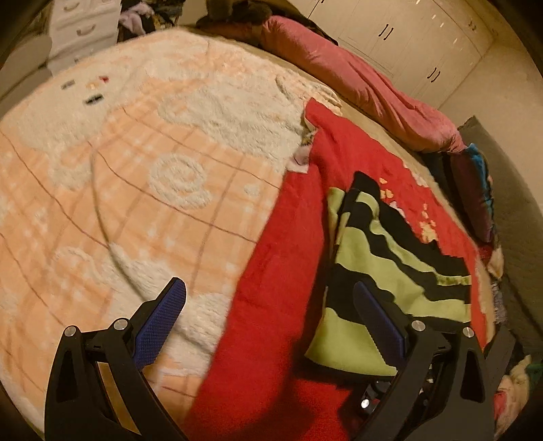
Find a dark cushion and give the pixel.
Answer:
(475, 190)

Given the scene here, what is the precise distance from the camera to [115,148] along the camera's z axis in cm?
17.3

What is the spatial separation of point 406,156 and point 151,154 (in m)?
0.75

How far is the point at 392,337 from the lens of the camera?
2.50 inches

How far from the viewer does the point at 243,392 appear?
0.10 metres

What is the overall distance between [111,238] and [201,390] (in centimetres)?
13.5

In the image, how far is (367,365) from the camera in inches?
4.72

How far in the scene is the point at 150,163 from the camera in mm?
186

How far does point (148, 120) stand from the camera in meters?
0.21

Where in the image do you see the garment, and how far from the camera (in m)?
(390, 271), 0.188 m

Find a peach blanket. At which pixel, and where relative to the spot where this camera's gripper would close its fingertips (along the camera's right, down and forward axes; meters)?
(135, 169), offset (-0.136, -0.089, 0.045)

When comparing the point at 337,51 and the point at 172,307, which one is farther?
the point at 337,51

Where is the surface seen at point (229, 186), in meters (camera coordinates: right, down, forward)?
(-0.042, -0.039, 0.214)

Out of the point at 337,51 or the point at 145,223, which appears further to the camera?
the point at 337,51

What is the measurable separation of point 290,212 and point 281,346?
0.422 feet

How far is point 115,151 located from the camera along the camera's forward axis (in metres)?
0.17

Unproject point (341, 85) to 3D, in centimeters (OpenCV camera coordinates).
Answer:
(24.9, -47.8, 57.7)

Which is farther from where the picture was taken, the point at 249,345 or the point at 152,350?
the point at 249,345

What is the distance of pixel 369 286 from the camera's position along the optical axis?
96 mm

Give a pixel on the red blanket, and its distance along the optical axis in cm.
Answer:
[271, 305], 15.3 cm
